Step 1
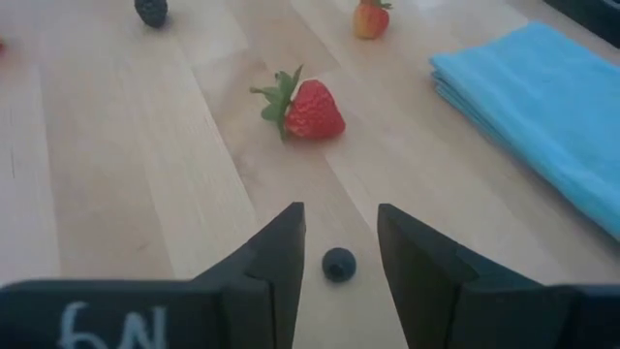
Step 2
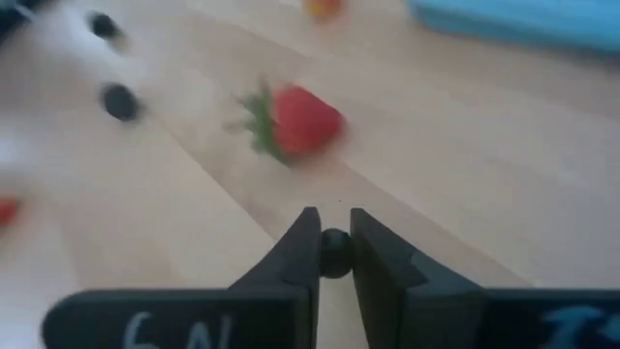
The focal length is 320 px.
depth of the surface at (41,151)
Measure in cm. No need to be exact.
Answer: 26cm
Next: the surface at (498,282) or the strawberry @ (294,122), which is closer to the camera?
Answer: the surface at (498,282)
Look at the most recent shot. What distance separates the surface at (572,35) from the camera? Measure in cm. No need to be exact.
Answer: 13cm
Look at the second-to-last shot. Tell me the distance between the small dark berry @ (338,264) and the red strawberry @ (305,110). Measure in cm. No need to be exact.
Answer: 8cm
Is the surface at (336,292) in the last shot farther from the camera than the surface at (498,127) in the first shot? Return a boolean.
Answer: false
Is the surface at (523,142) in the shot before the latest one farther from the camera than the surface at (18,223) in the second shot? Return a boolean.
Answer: false
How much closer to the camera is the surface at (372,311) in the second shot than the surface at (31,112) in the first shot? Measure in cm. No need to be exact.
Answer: 11cm
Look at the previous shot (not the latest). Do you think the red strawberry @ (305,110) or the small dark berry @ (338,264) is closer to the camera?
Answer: the small dark berry
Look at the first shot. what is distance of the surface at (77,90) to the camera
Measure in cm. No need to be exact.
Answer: 20cm
